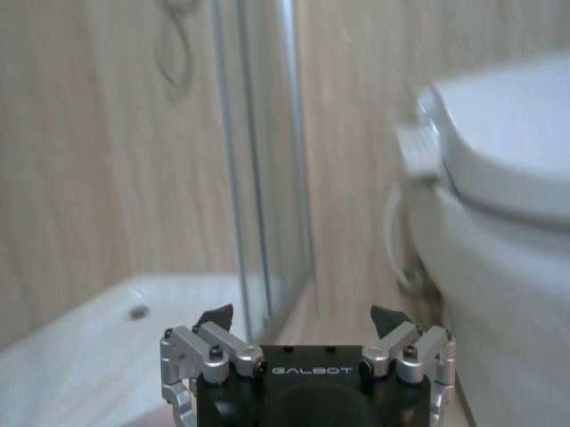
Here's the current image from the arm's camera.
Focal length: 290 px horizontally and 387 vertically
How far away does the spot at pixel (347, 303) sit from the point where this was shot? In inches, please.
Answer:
The camera is 40.4 in from the spot at pixel (347, 303).
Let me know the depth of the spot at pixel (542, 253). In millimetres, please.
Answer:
Close to 375 mm.
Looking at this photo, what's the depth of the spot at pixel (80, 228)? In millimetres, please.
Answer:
Approximately 1071 mm.
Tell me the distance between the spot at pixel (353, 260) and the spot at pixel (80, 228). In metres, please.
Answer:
Estimated: 1.012 m.
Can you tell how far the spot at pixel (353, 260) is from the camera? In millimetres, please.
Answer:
Looks like 992 mm.
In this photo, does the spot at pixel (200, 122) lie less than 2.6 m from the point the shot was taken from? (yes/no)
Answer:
Yes.
